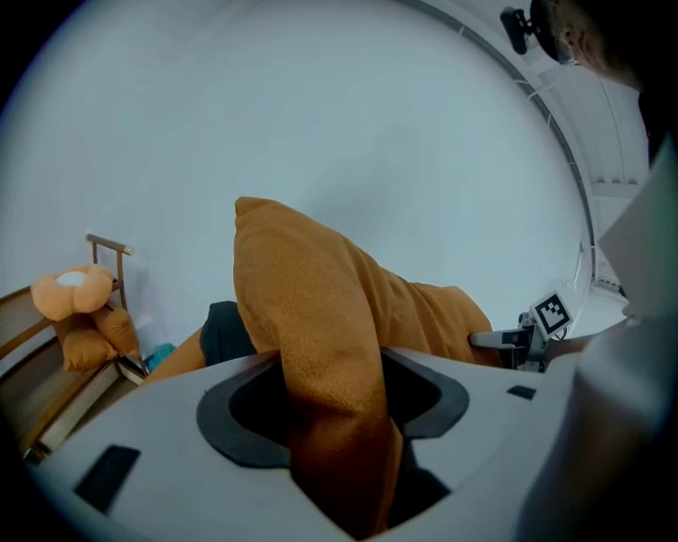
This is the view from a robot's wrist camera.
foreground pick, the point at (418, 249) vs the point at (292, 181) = point at (292, 181)
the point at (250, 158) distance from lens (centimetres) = 39.8
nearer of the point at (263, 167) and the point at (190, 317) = point at (263, 167)
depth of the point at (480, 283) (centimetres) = 59.5
